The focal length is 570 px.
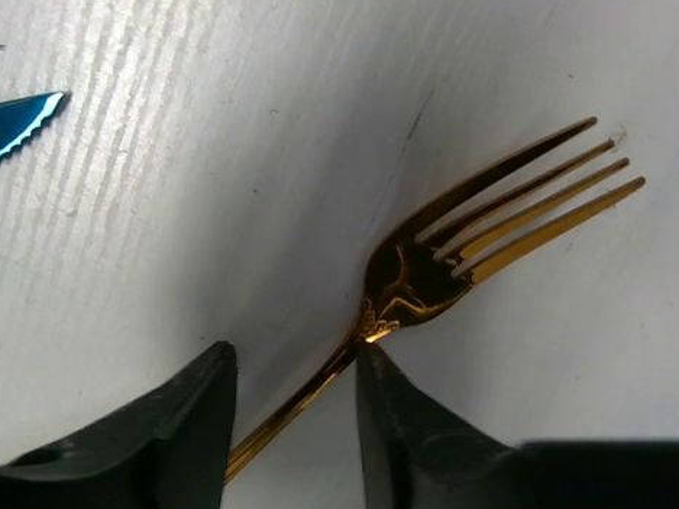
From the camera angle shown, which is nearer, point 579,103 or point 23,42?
point 23,42

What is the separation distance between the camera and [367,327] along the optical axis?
15.0 cm

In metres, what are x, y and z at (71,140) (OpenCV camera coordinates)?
(-0.060, -0.026, 0.127)

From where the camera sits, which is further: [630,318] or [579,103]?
[630,318]

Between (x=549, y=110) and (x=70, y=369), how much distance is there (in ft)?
0.447

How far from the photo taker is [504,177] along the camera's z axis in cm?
14.5

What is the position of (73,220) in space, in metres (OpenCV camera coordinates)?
(-0.063, -0.008, 0.132)

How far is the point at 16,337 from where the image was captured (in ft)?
0.450

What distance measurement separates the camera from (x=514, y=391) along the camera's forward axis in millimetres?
164

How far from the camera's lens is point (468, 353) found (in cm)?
15.8

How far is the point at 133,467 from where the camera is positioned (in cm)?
6.8

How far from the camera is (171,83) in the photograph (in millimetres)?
127

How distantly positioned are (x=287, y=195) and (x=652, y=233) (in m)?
0.098

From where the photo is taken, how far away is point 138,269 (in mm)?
137

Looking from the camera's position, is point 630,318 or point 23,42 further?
point 630,318

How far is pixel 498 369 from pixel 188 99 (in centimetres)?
10.9

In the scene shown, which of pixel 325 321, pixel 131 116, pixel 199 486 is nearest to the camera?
pixel 199 486

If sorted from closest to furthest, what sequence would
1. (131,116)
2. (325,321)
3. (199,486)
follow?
(199,486) → (131,116) → (325,321)

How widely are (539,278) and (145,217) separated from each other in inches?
4.05

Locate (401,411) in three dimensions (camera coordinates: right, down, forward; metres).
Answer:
(0.010, 0.026, 0.094)

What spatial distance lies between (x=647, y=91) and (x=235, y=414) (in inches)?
5.23

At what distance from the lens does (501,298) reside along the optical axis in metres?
0.154

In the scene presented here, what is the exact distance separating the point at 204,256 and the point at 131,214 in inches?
0.78
